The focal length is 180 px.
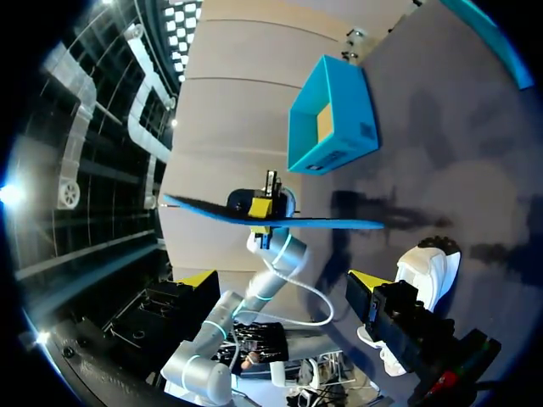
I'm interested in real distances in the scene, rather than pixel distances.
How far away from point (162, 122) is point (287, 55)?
535.4cm

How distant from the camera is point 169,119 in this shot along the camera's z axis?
4645mm

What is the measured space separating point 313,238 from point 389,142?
0.532 m

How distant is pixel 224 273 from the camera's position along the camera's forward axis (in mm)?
1851

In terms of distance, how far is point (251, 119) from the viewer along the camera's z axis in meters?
1.681

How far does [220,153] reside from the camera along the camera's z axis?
171.2 centimetres

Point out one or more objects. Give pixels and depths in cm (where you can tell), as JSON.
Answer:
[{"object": "insole", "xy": [322, 222]}, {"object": "shoe", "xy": [420, 271], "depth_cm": 17.3}]

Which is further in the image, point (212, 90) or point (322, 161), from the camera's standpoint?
point (212, 90)

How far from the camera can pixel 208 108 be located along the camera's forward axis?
1.533 metres

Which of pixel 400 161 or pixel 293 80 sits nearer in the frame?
pixel 400 161

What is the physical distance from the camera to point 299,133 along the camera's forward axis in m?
0.723

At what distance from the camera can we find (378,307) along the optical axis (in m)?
0.068

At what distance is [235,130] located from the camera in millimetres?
1680

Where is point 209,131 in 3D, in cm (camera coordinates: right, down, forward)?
(-76.4, -79.6, 162.1)

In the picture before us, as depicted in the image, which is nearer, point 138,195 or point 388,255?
point 388,255

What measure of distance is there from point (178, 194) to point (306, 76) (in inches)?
72.88

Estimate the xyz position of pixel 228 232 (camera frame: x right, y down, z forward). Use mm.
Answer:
(-531, 234, 1662)

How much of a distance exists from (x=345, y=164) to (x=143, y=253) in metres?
6.139
